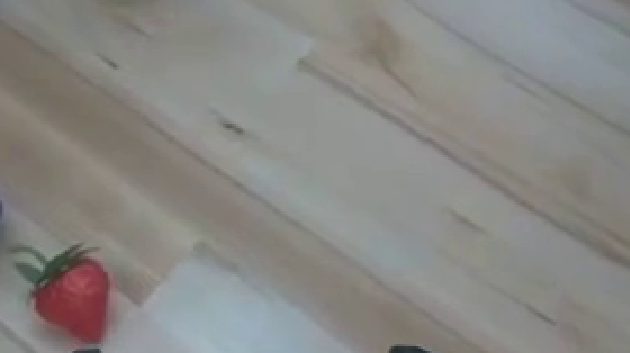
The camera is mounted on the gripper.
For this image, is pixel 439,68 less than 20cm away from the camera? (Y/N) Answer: N.
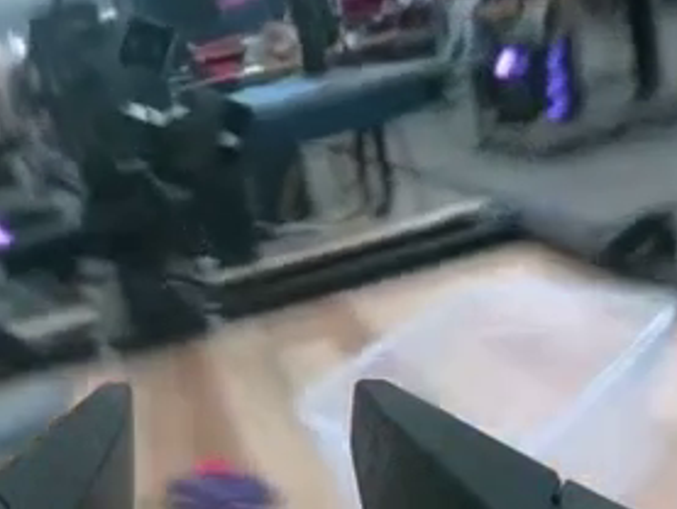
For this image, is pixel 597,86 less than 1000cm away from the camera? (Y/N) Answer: Y.
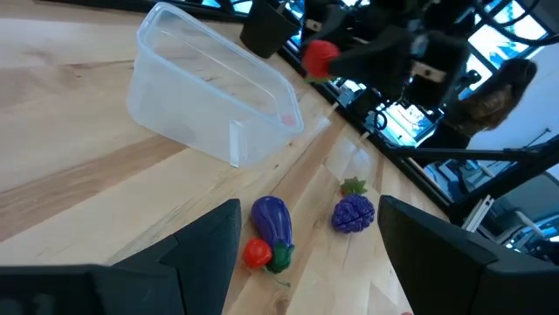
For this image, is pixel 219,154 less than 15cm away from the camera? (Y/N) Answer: N.
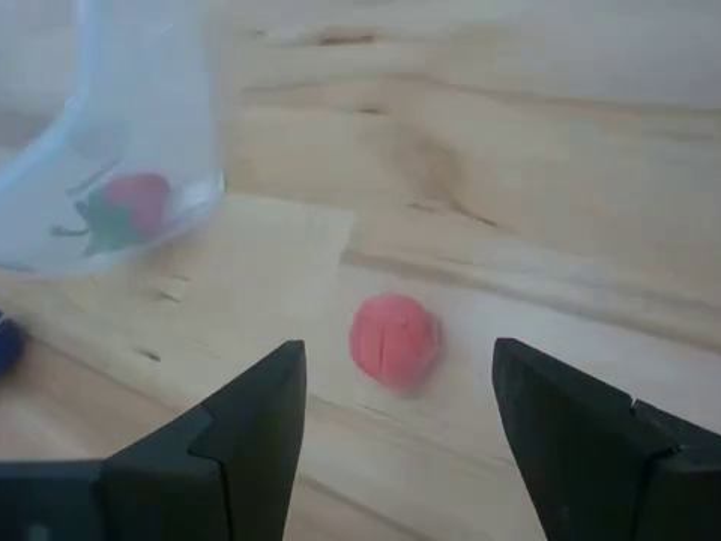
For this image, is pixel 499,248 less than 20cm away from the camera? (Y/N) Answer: Y.
